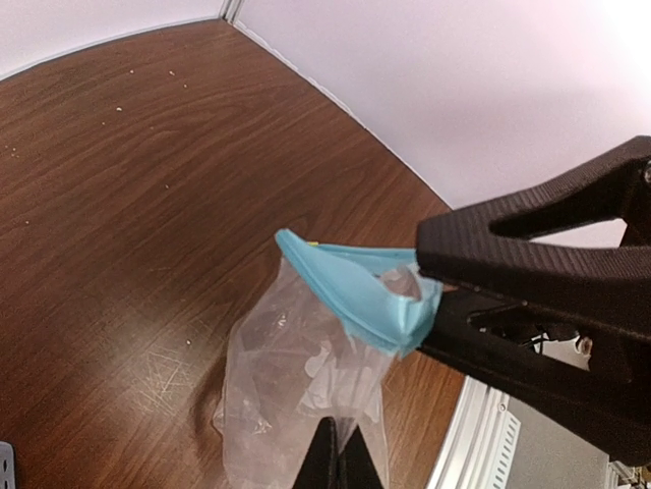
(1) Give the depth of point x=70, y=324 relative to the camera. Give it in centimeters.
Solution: Roughly 21.4 cm from the viewpoint.
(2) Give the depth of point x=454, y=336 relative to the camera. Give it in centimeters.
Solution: Roughly 7.7 cm from the viewpoint.
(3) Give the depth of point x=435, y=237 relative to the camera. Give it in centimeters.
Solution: Roughly 6.2 cm from the viewpoint.
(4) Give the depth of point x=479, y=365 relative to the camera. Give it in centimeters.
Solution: Roughly 7.0 cm from the viewpoint.
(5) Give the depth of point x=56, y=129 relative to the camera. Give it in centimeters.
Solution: Roughly 27.7 cm from the viewpoint.
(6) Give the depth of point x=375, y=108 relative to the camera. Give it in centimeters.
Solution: Roughly 57.1 cm from the viewpoint.
